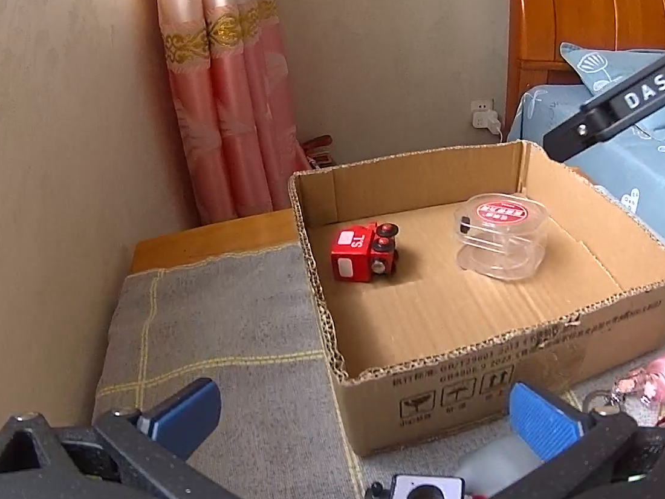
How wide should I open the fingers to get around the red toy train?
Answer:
about 5.2 cm
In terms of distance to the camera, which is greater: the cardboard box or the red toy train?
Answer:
the red toy train
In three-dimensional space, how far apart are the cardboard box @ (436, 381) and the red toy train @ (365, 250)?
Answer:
about 14.7 cm
